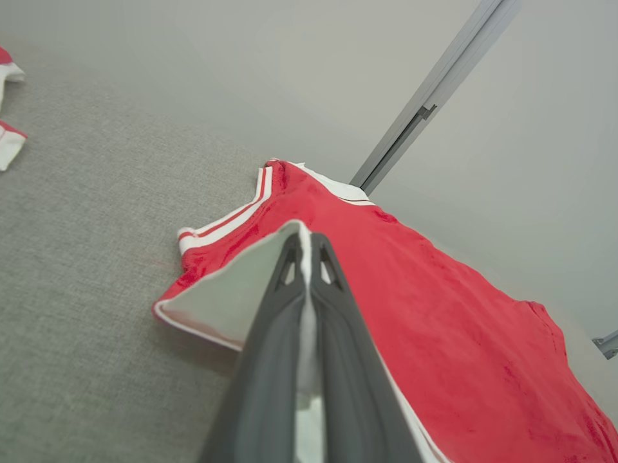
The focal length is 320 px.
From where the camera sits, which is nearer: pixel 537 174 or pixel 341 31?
pixel 341 31

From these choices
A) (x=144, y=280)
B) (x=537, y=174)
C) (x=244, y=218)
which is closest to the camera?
(x=144, y=280)

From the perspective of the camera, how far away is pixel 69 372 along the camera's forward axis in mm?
139

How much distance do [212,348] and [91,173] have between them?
6.12 inches

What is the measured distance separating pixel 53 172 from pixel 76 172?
0.013m

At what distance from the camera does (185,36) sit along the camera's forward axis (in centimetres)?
57.8

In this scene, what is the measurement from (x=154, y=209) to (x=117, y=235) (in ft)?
0.118

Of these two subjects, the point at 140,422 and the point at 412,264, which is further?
the point at 412,264

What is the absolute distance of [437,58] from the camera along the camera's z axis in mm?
586

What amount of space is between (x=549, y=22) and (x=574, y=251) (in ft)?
2.017

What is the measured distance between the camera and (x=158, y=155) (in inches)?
10.99

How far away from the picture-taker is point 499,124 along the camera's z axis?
0.655 m

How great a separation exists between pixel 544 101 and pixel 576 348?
487 mm

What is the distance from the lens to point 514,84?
1.993ft

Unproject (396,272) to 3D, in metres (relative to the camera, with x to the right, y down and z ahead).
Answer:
(0.087, 0.042, 0.313)

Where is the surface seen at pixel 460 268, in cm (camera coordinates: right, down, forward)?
(19.4, 4.8, 39.7)

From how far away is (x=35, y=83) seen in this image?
27.1 centimetres

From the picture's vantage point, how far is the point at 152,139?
0.968 ft

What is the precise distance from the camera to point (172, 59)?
60.3 centimetres

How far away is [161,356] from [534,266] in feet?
3.371

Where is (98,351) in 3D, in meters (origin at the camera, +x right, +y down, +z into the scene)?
(-0.100, 0.057, 0.150)

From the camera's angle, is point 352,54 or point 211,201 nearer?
point 211,201

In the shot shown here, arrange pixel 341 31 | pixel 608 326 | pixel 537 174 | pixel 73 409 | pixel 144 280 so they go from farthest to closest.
pixel 608 326 > pixel 537 174 > pixel 341 31 > pixel 144 280 > pixel 73 409
